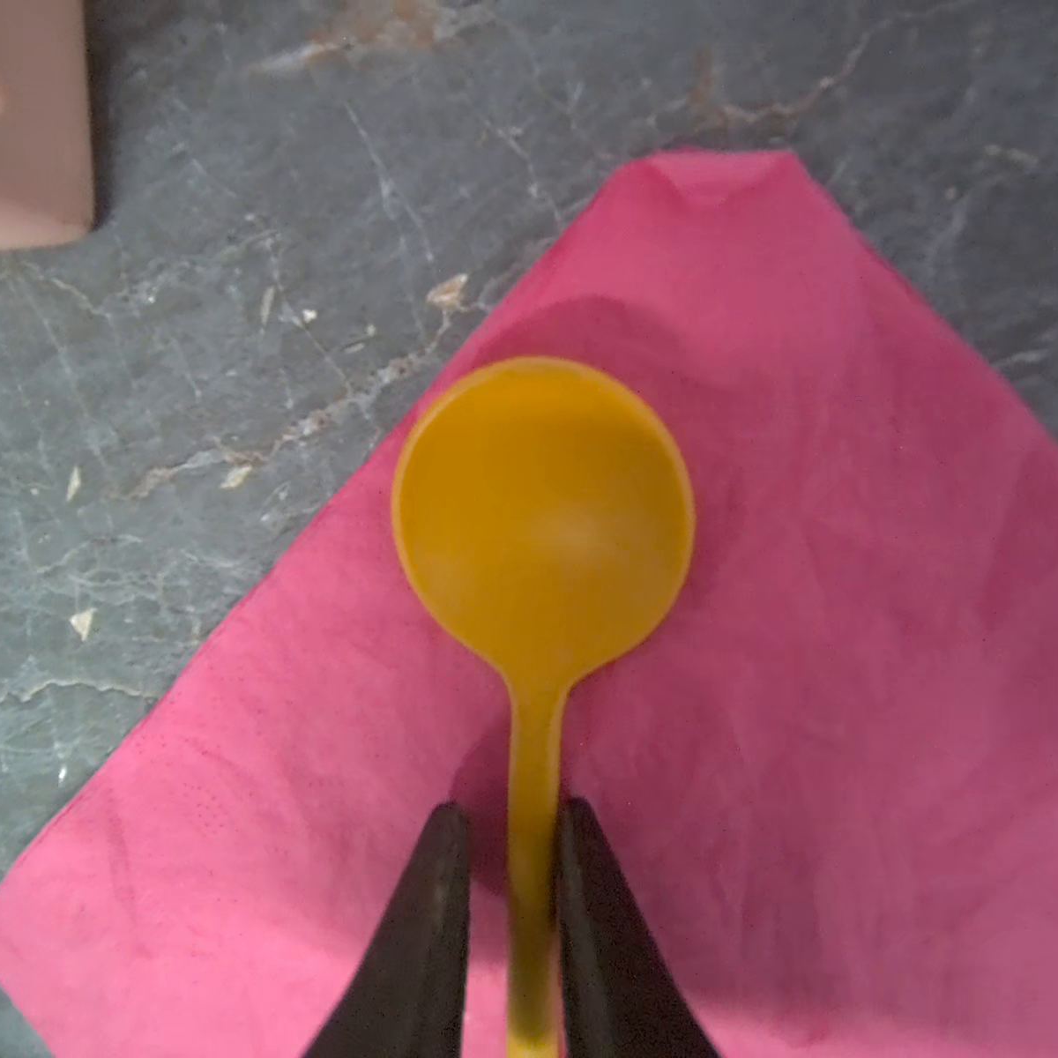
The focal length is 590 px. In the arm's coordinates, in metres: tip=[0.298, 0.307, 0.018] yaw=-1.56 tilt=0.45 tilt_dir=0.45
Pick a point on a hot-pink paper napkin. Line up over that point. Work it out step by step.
Hot-pink paper napkin: at (968, 642)
Where the gripper would land: (508, 845)
Gap right in the picture ~ 0.064 m
Gap up in the picture ~ 0.033 m
Picture right, in the arm's axes = (cos(yaw), sin(yaw)) = (cos(-1.56), sin(-1.56)) = (0.011, -1.000)
Picture up, in the arm's axes = (-sin(yaw), cos(yaw)) = (1.000, 0.011)
Move = gap right * picture right + gap up * picture up = 0.064 * (0.011, -1.000) + 0.033 * (1.000, 0.011) = (0.034, -0.064) m
New position = tip + move = (0.298, 0.307) + (0.034, -0.064) = (0.332, 0.243) m
Distance to move = sqrt(0.034**2 + (-0.064)**2) = 0.072 m
Lined up already (within 0.02 m)? 0.072 >= 0.02, so no
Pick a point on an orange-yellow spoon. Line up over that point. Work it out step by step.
Orange-yellow spoon: at (545, 512)
Where the gripper would land: (508, 845)
Gap right in the picture ~ 0.007 m
Gap up in the picture ~ 0.050 m
Picture right, in the arm's axes = (cos(yaw), sin(yaw)) = (cos(-1.56), sin(-1.56)) = (0.011, -1.000)
Picture up, in the arm's axes = (-sin(yaw), cos(yaw)) = (1.000, 0.011)
Move = gap right * picture right + gap up * picture up = 0.007 * (0.011, -1.000) + 0.050 * (1.000, 0.011) = (0.050, -0.006) m
New position = tip + move = (0.298, 0.307) + (0.050, -0.006) = (0.348, 0.301) m
Distance to move = sqrt(0.050**2 + (-0.006)**2) = 0.050 m
Lined up already (within 0.02 m)? 0.050 >= 0.02, so no
